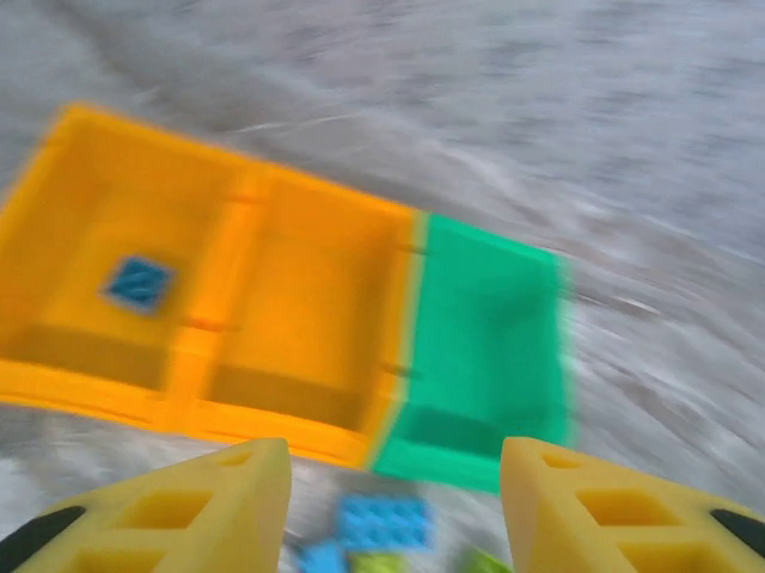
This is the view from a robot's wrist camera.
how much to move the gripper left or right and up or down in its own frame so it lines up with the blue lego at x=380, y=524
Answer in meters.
left: 0.008 meters, then down: 0.204 meters
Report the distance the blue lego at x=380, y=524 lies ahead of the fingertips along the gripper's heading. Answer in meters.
0.142 meters
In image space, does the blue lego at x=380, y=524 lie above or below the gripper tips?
below
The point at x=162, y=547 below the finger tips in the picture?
yes
